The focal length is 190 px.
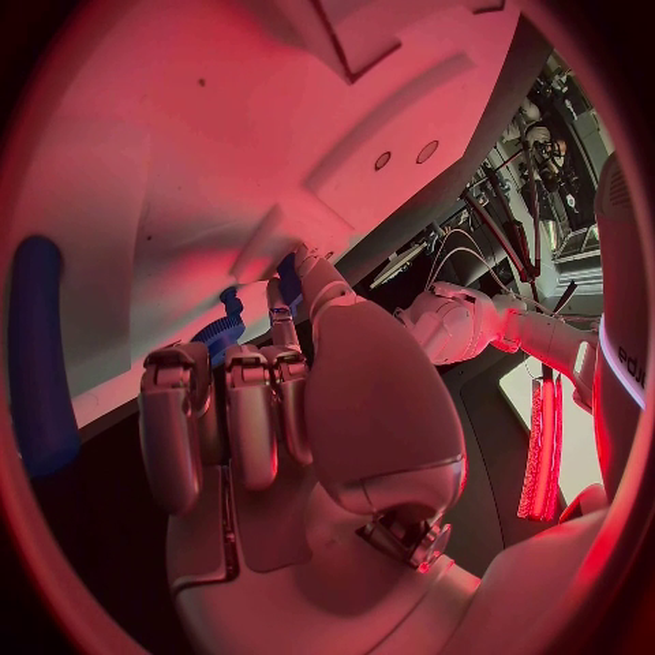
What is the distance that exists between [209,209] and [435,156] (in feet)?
0.576

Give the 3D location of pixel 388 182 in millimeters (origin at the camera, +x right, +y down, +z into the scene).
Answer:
(50, -89, 119)

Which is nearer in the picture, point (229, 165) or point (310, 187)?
point (229, 165)

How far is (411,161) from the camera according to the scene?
10.8 centimetres

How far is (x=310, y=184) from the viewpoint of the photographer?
0.087 m

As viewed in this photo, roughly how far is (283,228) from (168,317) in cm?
8.5

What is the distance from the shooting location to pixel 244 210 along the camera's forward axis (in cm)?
7.6

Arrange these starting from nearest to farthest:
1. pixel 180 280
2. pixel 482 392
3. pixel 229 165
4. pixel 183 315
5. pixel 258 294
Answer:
pixel 229 165
pixel 180 280
pixel 183 315
pixel 258 294
pixel 482 392

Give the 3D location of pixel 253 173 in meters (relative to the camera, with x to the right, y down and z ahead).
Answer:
(-0.028, -0.050, 0.062)

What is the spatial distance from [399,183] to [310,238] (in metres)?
0.087

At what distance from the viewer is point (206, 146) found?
0.133ft

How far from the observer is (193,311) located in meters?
0.111

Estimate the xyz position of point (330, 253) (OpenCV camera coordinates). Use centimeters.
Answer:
(0.8, -5.8, 17.5)

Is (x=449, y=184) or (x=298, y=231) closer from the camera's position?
(x=298, y=231)

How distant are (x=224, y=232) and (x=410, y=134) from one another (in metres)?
0.112

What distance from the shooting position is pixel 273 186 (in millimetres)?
75

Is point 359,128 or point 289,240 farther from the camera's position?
point 289,240

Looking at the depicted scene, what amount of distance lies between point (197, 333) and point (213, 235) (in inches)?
3.87

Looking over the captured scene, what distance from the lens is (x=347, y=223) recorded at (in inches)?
6.00

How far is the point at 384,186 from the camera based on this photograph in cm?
12.2

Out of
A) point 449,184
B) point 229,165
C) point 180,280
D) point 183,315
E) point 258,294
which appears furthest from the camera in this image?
point 449,184

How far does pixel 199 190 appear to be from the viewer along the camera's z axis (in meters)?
0.051

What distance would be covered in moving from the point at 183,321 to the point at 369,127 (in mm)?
150
